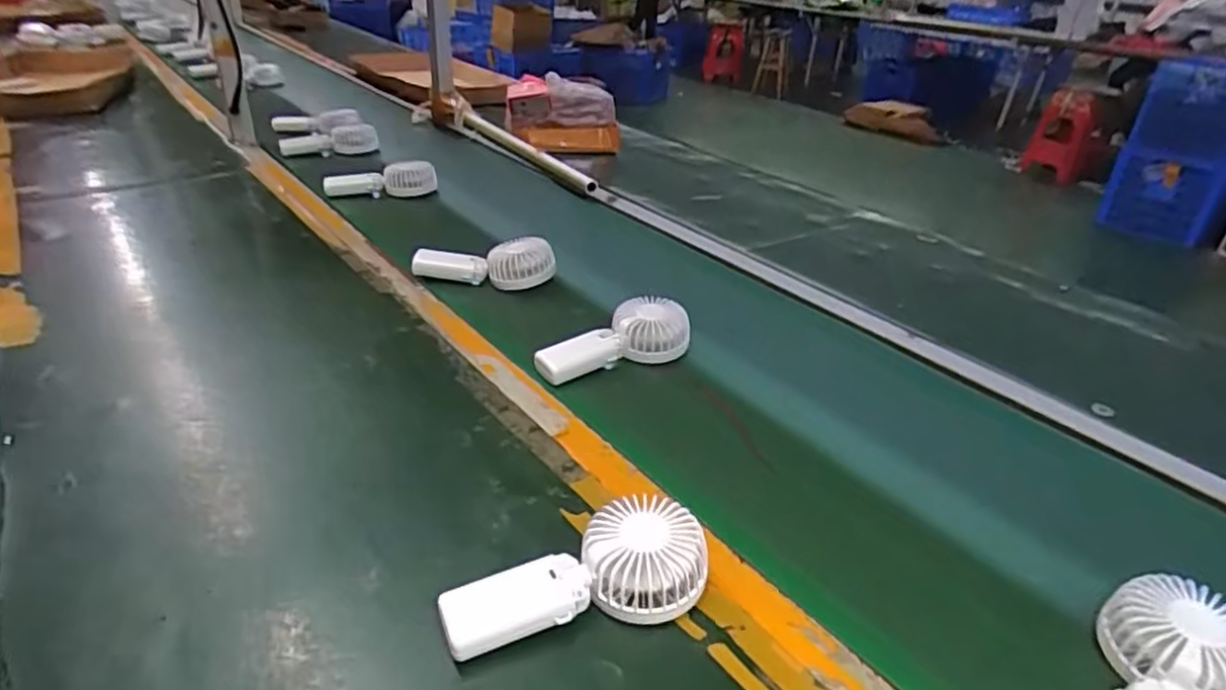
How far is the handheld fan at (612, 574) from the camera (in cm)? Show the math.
Opposite edges: (436, 601), (707, 550)
Actual size: about 18.9 cm
Size in pixels = sqrt((707 - 436)^2 + (601 - 550)^2) = 276 px
Focal length: about 700 px
Distance = focal length * actual size / size in pixels = 700 * 18.9 / 276 = 47.9 cm
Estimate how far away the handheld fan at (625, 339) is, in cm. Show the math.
Opposite edges: (533, 357), (690, 324)
Actual size: about 18.0 cm
Size in pixels = sqrt((690 - 533)^2 + (357 - 324)^2) = 160 px
Distance = focal length * actual size / size in pixels = 700 * 18.0 / 160 = 78.8 cm
